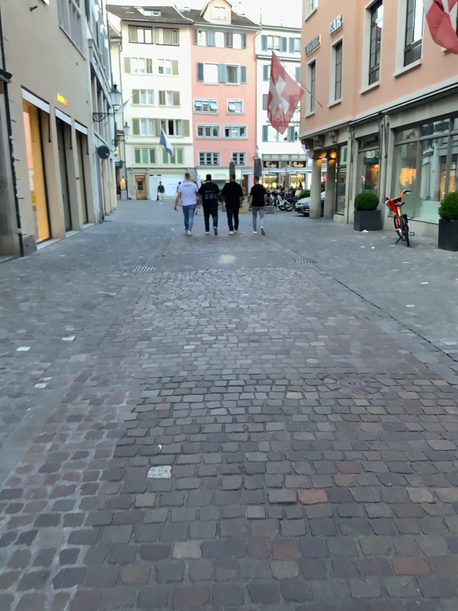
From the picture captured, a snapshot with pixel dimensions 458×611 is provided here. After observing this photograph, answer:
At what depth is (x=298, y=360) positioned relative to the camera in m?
3.91

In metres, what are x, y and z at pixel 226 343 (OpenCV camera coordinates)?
(-0.01, 0.38, 4.36)

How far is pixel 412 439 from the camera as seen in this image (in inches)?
103

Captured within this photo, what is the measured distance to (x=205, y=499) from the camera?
84.2 inches

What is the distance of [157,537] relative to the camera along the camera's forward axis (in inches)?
75.1

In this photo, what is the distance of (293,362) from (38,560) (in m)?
2.39

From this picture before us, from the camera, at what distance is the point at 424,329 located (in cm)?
470

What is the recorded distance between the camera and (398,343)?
429 centimetres

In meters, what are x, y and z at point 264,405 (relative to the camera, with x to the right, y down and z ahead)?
(0.22, 0.64, 3.08)

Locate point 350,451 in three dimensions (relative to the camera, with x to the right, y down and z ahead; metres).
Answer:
(0.60, 0.75, 2.52)

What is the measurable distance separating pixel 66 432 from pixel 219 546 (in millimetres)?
1302

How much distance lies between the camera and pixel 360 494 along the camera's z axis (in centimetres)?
216

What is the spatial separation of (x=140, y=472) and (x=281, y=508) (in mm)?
693

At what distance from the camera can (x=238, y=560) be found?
1.77 metres

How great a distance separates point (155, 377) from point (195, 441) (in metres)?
1.04

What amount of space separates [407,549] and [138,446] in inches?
53.8

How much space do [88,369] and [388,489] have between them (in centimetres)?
238

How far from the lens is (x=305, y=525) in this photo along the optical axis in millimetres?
1957
